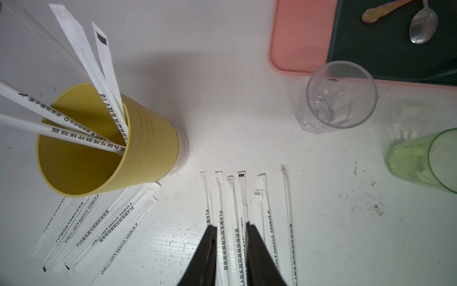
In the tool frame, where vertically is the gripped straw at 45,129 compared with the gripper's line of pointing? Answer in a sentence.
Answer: On the wrist cam picture, the gripped straw at 45,129 is away from where the fingers aim, vertically, by 2.1 centimetres up.
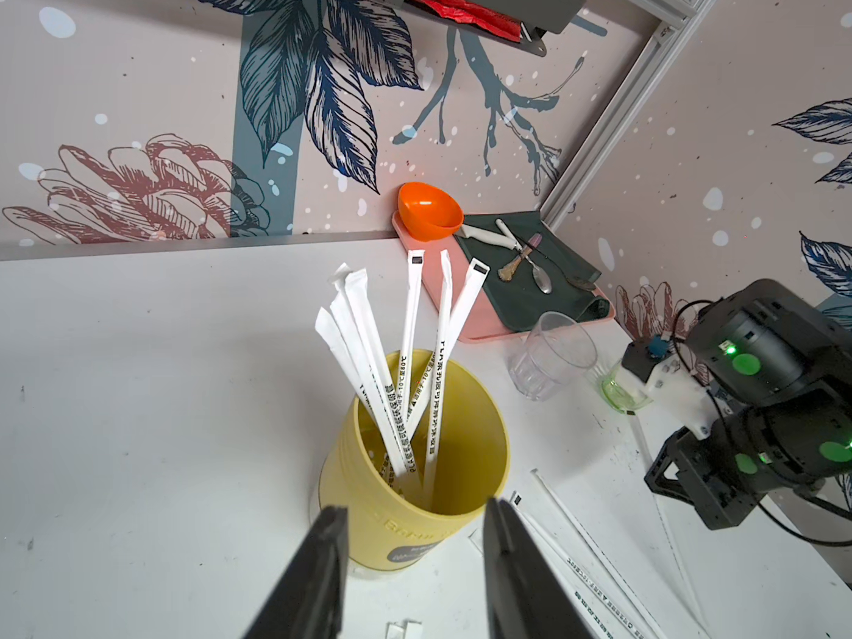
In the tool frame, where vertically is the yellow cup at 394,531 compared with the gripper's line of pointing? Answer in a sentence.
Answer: On the wrist cam picture, the yellow cup at 394,531 is away from where the fingers aim, vertically, by 16.6 centimetres down.
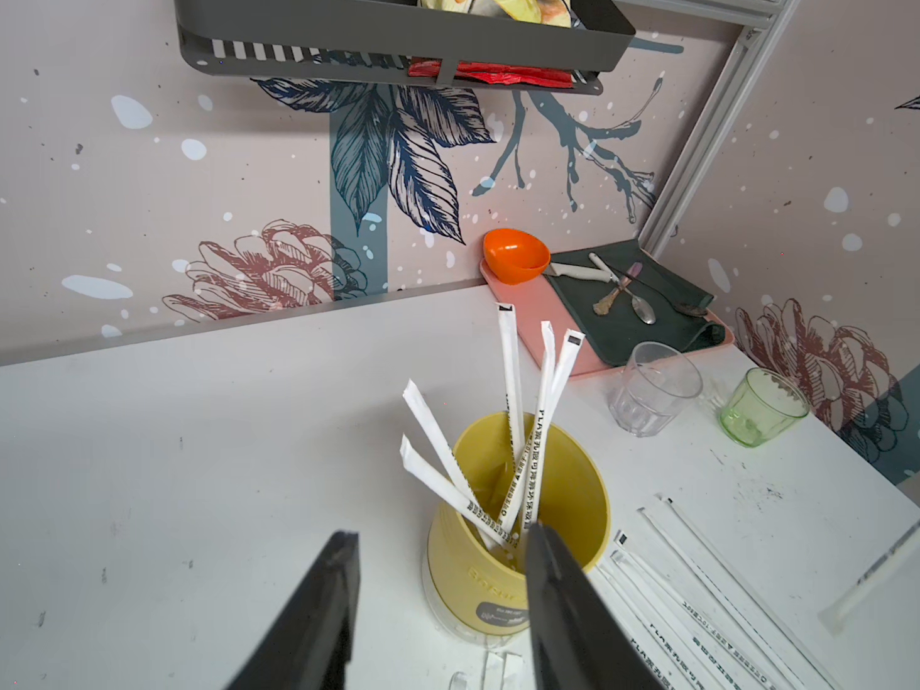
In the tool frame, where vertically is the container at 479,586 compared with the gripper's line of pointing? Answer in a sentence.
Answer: On the wrist cam picture, the container at 479,586 is away from where the fingers aim, vertically, by 19.3 centimetres down.
